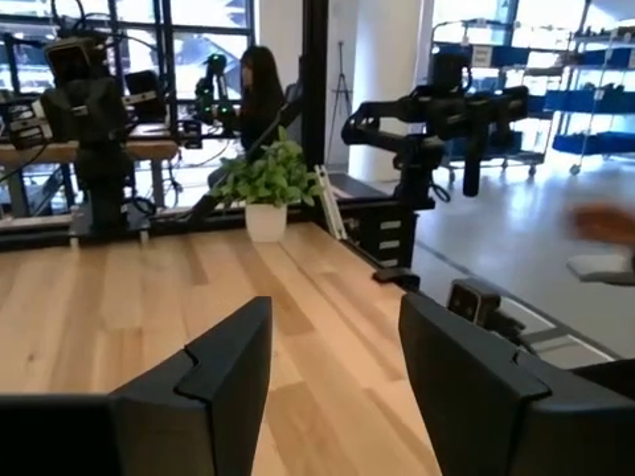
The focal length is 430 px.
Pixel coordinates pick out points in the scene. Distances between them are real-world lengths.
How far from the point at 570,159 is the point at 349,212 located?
4.93 m

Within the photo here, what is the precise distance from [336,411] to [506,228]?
3556 millimetres

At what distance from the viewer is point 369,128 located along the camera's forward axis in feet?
3.43

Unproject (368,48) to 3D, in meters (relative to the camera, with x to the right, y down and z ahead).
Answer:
(0.451, -1.691, 3.840)

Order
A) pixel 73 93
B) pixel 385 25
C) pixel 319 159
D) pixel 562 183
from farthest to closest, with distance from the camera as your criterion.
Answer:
pixel 562 183
pixel 385 25
pixel 319 159
pixel 73 93

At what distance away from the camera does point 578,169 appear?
5.44 m

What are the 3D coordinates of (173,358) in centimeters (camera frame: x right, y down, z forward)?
(-2.4, 2.0, 7.0)

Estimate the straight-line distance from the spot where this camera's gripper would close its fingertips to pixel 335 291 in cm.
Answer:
44.1

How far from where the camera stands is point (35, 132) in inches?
20.12

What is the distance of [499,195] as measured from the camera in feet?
14.68

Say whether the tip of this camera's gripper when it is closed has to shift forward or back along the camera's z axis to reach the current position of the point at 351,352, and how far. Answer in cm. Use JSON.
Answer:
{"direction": "forward", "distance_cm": 31.5}

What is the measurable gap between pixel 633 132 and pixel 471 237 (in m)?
2.95

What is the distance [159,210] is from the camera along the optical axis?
769 millimetres

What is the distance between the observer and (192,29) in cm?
333.4

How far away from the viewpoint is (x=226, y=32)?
3.38 meters

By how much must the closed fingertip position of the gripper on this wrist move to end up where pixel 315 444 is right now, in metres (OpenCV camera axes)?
(-0.007, 0.132, 0.202)

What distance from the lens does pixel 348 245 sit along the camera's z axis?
707 mm

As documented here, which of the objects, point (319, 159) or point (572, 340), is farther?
point (572, 340)

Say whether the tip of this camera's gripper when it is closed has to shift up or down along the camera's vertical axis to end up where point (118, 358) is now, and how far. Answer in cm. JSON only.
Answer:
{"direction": "down", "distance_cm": 9.5}

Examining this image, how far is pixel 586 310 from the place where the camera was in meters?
2.32

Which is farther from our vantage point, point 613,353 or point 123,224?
point 613,353

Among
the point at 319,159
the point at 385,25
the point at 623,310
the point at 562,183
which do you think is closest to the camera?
the point at 319,159

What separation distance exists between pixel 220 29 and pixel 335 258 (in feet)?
10.81

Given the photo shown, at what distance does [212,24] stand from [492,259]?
2.75m

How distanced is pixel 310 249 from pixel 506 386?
627mm

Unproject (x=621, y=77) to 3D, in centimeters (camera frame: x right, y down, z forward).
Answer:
(320.2, -169.7, 462.4)
